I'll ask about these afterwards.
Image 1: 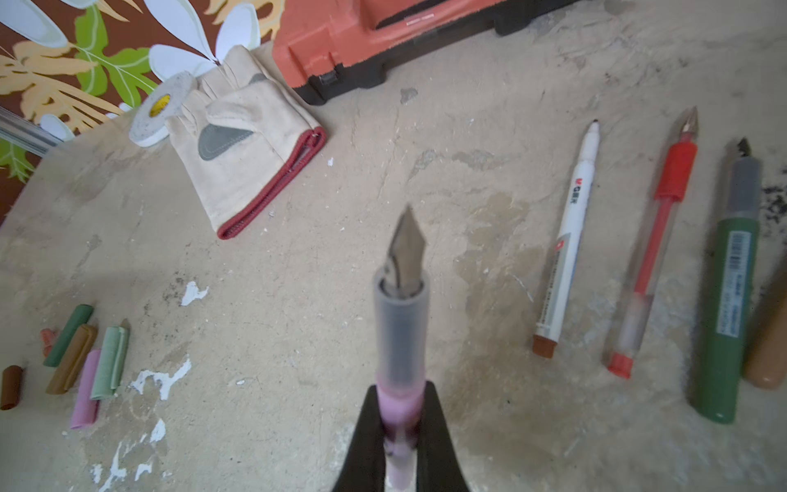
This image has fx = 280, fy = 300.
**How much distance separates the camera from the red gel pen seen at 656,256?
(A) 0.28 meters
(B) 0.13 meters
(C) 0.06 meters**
B

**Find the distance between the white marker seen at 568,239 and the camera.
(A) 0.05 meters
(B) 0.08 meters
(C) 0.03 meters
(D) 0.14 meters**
D

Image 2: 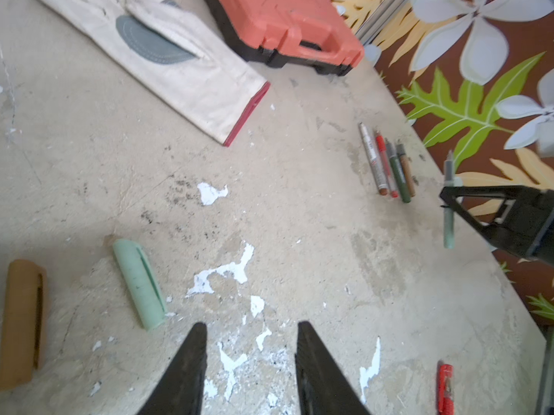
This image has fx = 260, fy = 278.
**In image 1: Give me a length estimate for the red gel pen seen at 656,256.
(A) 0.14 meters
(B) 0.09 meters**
A

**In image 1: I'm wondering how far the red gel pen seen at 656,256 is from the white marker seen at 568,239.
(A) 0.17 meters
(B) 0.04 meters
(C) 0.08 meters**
B

